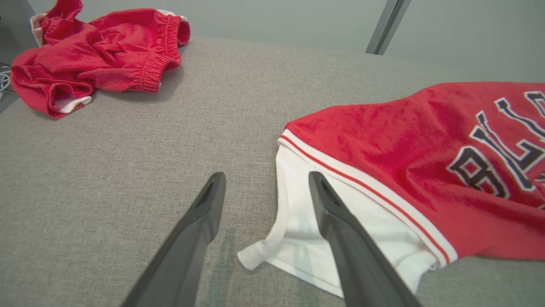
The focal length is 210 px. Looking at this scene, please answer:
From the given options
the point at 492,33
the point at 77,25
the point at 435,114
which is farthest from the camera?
the point at 492,33

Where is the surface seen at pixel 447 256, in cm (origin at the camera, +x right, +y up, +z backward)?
(11.7, -6.4, -13.6)

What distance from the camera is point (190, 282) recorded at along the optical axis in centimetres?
6.5

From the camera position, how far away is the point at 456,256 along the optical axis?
0.447 ft

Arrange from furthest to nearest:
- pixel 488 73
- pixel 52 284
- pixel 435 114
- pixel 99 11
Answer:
pixel 488 73, pixel 99 11, pixel 435 114, pixel 52 284

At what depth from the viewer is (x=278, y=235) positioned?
137 millimetres

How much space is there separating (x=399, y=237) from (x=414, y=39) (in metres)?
0.709

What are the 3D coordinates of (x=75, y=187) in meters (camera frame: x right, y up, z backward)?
(-0.154, -0.020, -0.156)

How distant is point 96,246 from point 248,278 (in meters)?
0.104

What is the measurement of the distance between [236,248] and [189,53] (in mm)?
285

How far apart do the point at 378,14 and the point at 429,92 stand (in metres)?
0.518

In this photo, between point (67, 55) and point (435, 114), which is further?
point (67, 55)

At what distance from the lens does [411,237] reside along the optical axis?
0.469ft

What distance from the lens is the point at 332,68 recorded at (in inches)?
12.07

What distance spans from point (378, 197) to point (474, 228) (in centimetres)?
7.4

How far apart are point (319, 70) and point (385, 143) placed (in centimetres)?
16.7

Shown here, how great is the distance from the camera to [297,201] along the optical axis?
156 mm

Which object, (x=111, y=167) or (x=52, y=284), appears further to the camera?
(x=111, y=167)

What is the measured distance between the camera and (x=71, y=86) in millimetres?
213

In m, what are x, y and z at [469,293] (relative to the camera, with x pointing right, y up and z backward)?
(0.139, -0.093, -0.139)

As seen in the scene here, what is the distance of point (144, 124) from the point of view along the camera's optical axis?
7.85 inches

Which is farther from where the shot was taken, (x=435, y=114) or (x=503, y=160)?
(x=435, y=114)

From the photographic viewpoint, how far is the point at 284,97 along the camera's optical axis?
24.3 cm
